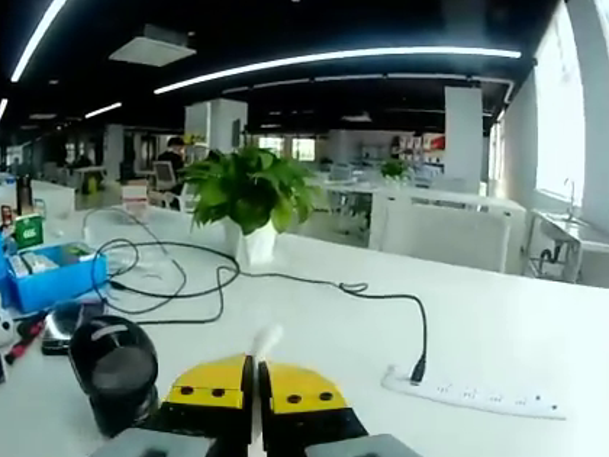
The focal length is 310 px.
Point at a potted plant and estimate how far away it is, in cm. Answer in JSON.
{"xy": [244, 186], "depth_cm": 72.2}
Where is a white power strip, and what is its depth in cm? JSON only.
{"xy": [483, 396], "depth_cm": 27.8}
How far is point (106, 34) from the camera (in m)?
3.053
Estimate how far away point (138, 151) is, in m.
5.056
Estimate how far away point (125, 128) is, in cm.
495.4
